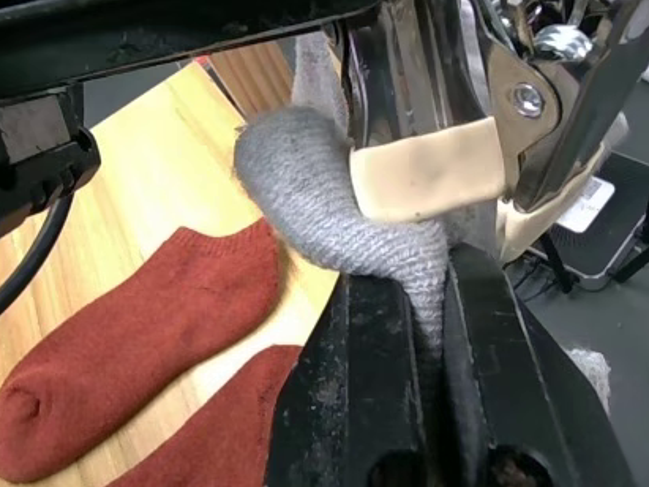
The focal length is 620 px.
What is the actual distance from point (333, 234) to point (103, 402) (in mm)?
289

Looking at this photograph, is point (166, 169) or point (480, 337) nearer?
point (480, 337)

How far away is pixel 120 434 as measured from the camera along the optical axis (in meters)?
0.328

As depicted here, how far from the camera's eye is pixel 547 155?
0.256ft

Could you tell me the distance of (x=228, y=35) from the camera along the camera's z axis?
0.073 metres

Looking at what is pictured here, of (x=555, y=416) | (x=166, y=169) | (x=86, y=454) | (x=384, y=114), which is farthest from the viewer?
(x=166, y=169)

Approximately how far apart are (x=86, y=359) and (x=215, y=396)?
0.286 feet

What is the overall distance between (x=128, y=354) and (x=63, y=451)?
55 mm

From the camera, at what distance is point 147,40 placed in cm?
7.1

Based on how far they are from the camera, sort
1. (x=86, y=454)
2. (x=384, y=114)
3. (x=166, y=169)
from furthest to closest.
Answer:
1. (x=166, y=169)
2. (x=86, y=454)
3. (x=384, y=114)

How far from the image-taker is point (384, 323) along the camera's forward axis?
0.071 meters

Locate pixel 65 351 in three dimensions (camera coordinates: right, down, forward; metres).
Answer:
(-0.145, 0.060, 0.359)

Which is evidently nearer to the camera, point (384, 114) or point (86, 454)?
point (384, 114)

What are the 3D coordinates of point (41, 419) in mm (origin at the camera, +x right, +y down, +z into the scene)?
(-146, 91, 334)

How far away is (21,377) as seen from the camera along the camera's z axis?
348 millimetres

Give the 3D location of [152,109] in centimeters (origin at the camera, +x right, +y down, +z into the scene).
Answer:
(-13.6, -10.5, 48.8)

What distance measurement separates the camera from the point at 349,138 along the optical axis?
0.290 feet

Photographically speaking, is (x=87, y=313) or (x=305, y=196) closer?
(x=305, y=196)

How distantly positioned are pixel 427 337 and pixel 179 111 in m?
0.430

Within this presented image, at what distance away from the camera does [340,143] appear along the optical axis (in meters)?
0.089

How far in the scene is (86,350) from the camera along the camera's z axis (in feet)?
1.167

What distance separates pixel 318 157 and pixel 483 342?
0.115 feet

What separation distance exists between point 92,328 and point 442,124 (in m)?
0.327
